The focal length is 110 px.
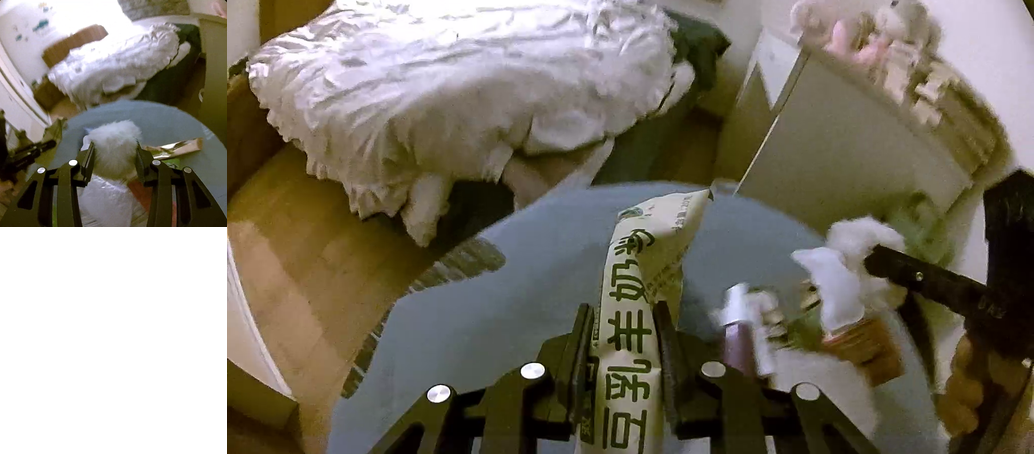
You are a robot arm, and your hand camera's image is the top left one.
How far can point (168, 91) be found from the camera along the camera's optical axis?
0.604 meters

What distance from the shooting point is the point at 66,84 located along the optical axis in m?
1.089

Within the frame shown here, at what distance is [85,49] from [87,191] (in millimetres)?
2256

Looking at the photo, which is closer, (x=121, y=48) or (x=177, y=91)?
(x=177, y=91)

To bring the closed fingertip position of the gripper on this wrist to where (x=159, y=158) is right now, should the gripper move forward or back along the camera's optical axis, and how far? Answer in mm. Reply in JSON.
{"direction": "forward", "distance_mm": 33}

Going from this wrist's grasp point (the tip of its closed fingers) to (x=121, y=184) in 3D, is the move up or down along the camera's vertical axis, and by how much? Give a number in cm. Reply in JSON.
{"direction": "down", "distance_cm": 9.0}

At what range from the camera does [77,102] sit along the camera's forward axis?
24.70 inches

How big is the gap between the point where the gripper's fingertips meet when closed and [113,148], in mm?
29

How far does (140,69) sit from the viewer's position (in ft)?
1.809

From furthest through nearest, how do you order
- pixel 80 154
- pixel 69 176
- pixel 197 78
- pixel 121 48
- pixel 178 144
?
1. pixel 121 48
2. pixel 197 78
3. pixel 178 144
4. pixel 80 154
5. pixel 69 176

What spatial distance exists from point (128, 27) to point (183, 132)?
228.1 centimetres

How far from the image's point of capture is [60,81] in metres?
1.363

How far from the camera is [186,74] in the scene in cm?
74.6

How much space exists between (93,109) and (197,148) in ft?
0.963

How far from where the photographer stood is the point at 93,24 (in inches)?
73.85

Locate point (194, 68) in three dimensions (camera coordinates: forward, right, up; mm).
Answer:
(998, 1030, 586)

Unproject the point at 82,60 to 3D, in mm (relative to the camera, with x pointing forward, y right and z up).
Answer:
(1537, -486, 845)

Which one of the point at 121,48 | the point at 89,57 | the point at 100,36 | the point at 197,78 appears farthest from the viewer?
the point at 100,36

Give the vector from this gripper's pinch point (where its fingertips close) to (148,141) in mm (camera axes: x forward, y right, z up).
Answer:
(75, 69, -16)

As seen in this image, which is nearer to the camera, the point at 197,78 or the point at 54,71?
the point at 197,78

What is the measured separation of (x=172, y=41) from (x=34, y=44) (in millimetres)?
2388

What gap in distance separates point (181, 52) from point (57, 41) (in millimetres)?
2196

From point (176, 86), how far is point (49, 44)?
2.396m

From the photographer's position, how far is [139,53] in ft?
2.334

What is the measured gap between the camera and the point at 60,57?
1.824 m

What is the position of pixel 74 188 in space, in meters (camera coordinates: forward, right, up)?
(0.056, -0.026, -0.050)
